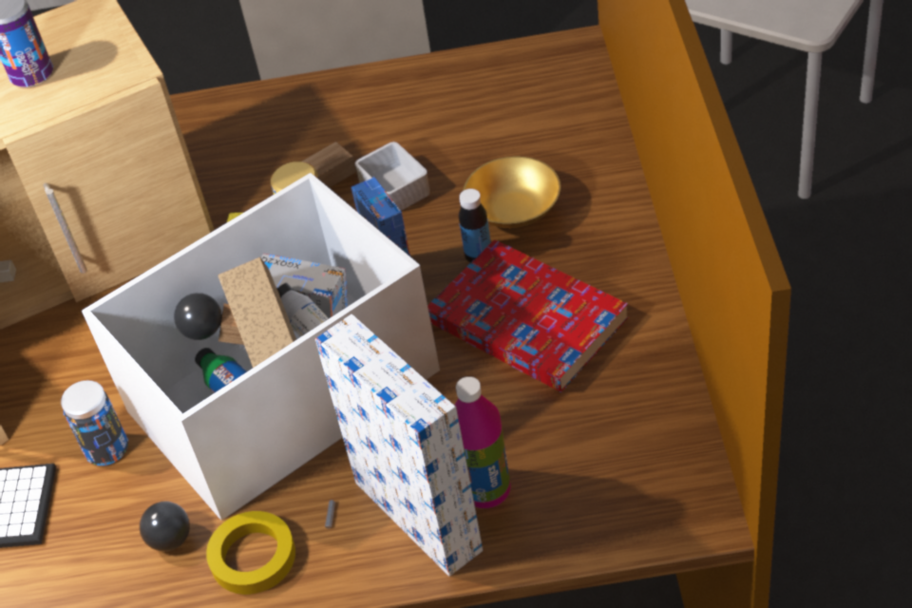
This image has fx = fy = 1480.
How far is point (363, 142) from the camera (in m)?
2.511
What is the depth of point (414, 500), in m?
1.847
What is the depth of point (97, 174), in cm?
219.2
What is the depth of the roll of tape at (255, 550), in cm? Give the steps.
Physical span: about 11.2 cm
Edge pixels: (211, 572), (290, 533)
Apparent span = sqrt((290 - 211)^2 + (572 - 533)^2) = 88 px
Distance = focal length * physical span / apparent span = 1480 * 11.2 / 88 = 188.4 cm
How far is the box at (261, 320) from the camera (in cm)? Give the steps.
Physical span: about 13.1 cm
Edge pixels: (240, 265), (275, 354)
Apparent span = sqrt((275 - 240)^2 + (354 - 265)^2) = 96 px
Distance = focal length * physical span / apparent span = 1480 * 13.1 / 96 = 202.0 cm
